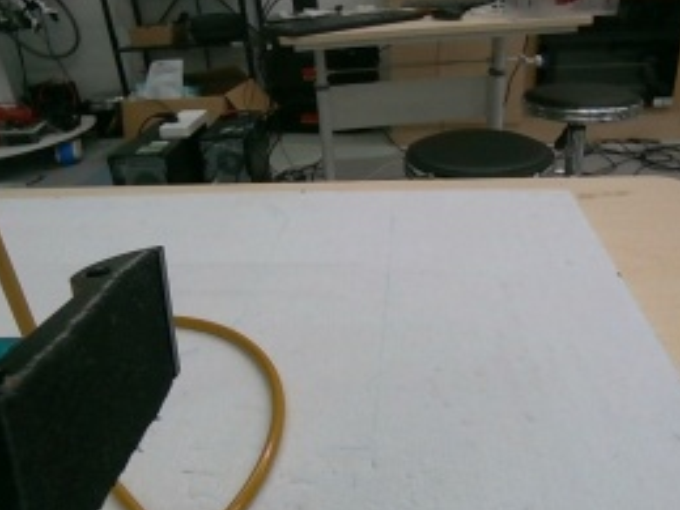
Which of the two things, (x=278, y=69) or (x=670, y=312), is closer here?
(x=670, y=312)

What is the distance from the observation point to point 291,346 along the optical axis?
0.264 meters

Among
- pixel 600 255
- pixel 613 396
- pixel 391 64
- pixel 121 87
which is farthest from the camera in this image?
pixel 121 87

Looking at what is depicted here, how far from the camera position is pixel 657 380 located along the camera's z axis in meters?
0.222

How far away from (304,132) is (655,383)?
285.4 centimetres

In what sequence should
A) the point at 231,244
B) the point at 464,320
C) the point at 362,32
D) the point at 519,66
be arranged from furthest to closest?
1. the point at 519,66
2. the point at 362,32
3. the point at 231,244
4. the point at 464,320

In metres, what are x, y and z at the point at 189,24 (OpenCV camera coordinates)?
(-0.778, -1.198, 2.977)

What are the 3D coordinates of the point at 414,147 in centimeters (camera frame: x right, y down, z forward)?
(16.8, -24.1, 126.5)

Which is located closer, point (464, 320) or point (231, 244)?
point (464, 320)

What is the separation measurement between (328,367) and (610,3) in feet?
5.262

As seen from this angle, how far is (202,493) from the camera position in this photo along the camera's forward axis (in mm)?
194

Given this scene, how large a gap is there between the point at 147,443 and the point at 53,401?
16.8cm

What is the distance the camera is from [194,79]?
2798mm

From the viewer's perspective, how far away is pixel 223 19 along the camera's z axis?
9.719 ft

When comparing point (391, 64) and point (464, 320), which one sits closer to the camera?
point (464, 320)

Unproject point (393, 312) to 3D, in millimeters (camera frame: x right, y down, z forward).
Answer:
(27, 28, 282)

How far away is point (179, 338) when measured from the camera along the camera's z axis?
0.275 metres

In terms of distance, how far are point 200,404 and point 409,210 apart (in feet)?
0.683

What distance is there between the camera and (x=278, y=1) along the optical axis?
10.068ft

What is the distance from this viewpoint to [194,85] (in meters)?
2.776

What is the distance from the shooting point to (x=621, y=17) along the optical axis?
2.385 meters

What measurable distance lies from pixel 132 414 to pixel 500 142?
1.261 meters

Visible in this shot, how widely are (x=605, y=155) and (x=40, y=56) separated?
9.816 feet
